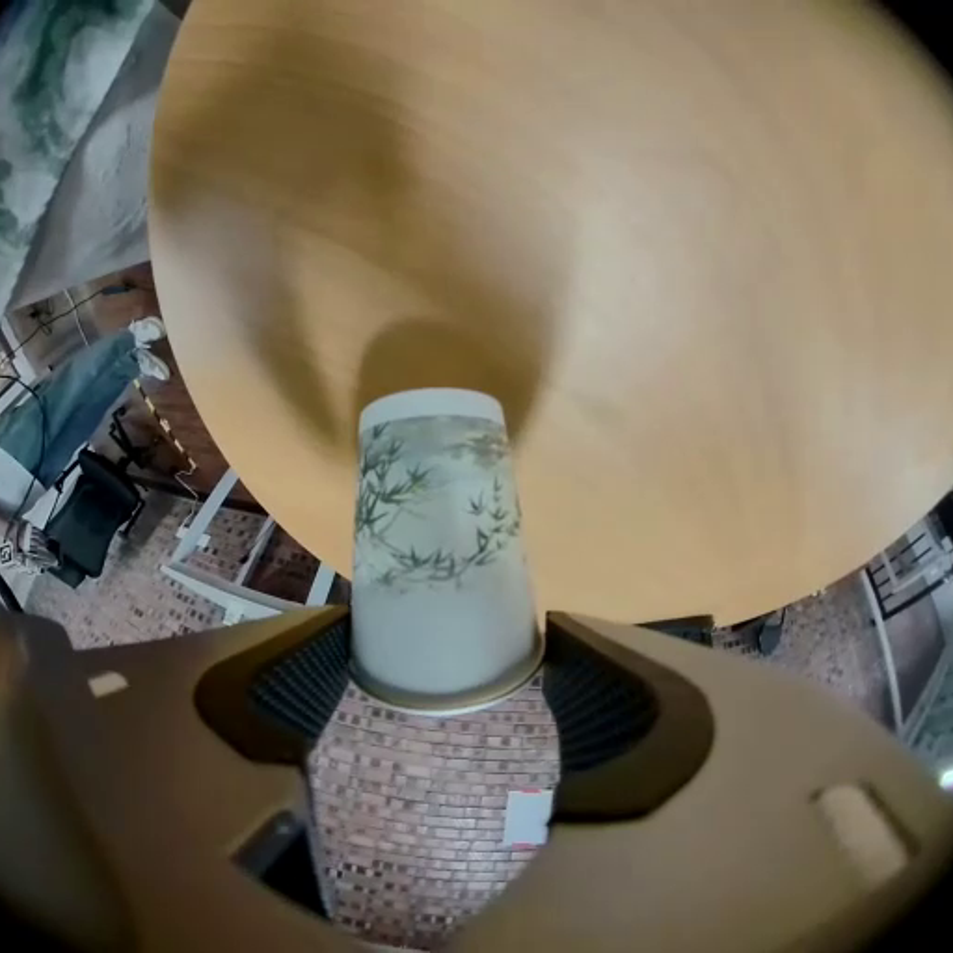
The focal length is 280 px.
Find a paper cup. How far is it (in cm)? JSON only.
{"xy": [445, 633], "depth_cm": 6.9}
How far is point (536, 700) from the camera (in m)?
1.13
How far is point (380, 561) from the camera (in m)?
0.08
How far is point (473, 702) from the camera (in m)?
0.06
